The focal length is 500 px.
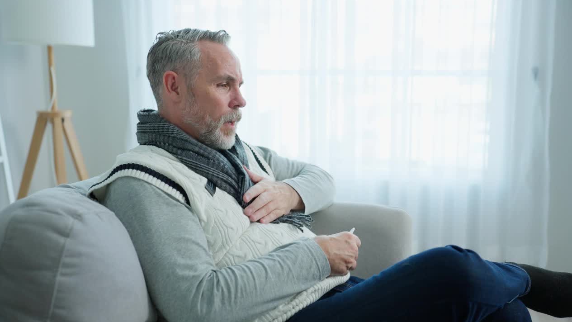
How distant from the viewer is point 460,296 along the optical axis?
99 centimetres

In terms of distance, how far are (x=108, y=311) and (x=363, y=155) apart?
2.12 meters

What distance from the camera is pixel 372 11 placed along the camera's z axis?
8.87ft

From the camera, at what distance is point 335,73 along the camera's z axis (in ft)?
9.14

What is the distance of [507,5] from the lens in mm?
2580

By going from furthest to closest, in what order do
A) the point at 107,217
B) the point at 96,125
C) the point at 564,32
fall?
1. the point at 96,125
2. the point at 564,32
3. the point at 107,217

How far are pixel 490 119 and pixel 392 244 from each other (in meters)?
1.40

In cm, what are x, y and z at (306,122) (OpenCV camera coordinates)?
(12, -22, 286)

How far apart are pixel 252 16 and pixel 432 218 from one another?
5.02 ft

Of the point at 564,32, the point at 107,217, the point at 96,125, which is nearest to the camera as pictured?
the point at 107,217

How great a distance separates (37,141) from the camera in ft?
8.39

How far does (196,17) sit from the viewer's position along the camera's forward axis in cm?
284

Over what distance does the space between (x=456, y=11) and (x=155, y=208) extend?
2161mm

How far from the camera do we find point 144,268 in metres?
0.99

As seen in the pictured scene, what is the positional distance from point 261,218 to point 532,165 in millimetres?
1910

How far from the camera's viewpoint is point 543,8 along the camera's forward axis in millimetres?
2533

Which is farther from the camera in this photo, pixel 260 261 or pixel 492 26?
pixel 492 26

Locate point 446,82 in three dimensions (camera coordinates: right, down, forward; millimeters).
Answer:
(871, -422, 2682)

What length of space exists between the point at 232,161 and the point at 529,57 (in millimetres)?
1909

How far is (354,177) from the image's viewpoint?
284cm

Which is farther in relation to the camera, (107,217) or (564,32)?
(564,32)

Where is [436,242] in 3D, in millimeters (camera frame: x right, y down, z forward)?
(853, 460, 2807)

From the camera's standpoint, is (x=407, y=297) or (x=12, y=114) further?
(x=12, y=114)
